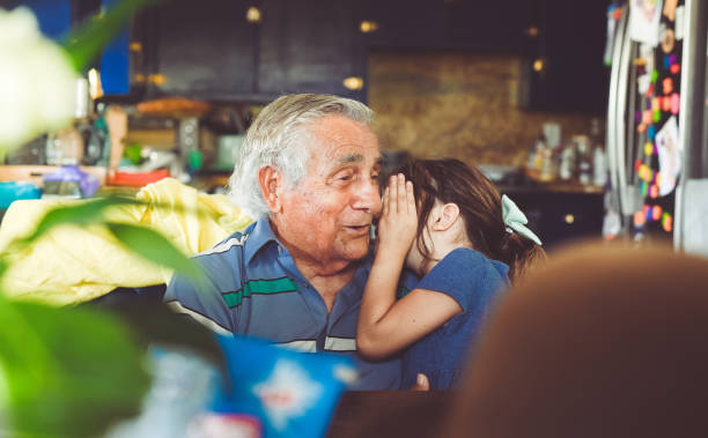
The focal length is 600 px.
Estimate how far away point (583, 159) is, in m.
4.793
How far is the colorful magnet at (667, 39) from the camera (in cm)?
255.9
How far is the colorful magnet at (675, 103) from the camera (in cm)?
246.9
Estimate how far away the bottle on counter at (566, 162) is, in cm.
465.2
